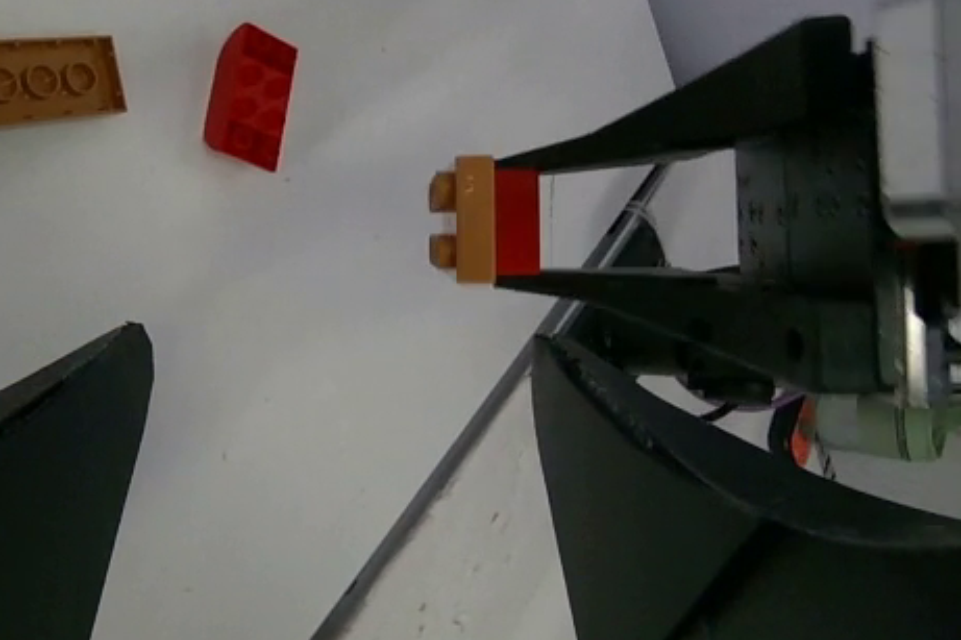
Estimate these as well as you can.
Q1. Please indicate whether the gripper jaws are to the right or left of the tan lego at pixel 9,84 in the image.
A1. Right

Q2. Do the gripper's fingertips sit more than 50 cm away from the red lego at pixel 255,69, measured in a straight line?
A2. Nope

